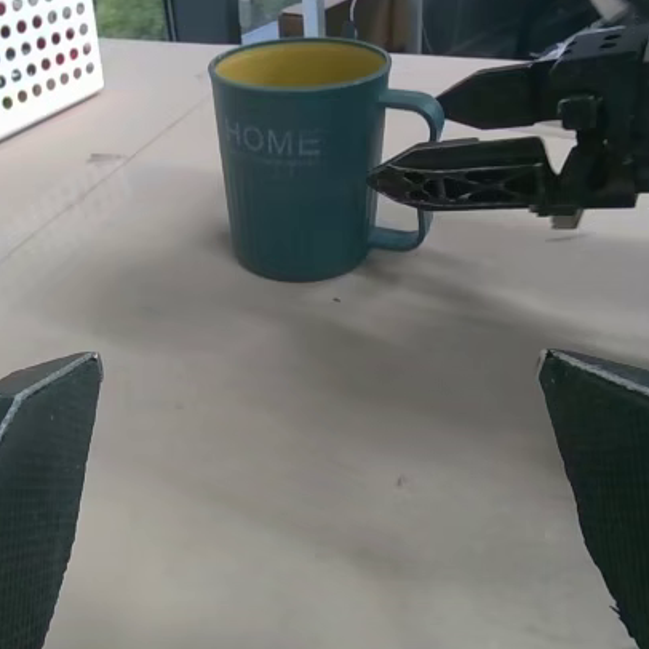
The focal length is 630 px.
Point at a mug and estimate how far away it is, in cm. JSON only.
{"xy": [302, 155], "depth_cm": 26.3}
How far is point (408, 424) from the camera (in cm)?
22.2
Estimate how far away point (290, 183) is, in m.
0.271
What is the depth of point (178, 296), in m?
0.294
